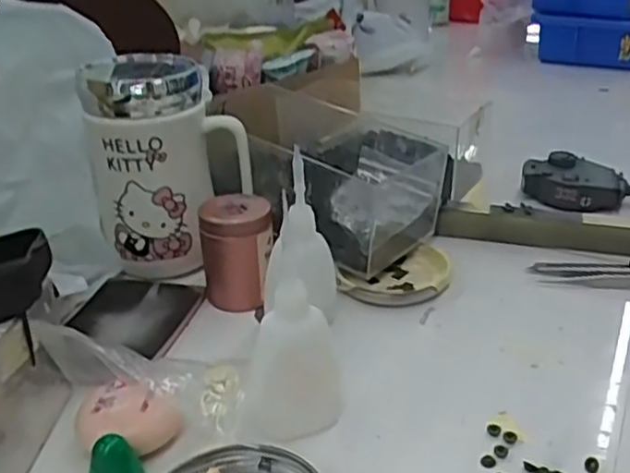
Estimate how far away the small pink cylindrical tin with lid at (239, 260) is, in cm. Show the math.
Edges: (230, 194), (242, 312)
True span ≈ 7.7 cm
Span in the image = √((242 - 230)² + (312 - 194)²) = 119 px
Focal length ≈ 700 px
Depth = focal length · true span / span in the image = 700 · 7.7 / 119 = 45.3 cm
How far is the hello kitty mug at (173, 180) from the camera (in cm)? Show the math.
Edges: (161, 53), (161, 279)
True span ≈ 15.2 cm
Span in the image = 279 - 53 = 226 px
Depth = focal length · true span / span in the image = 700 · 15.2 / 226 = 47.1 cm
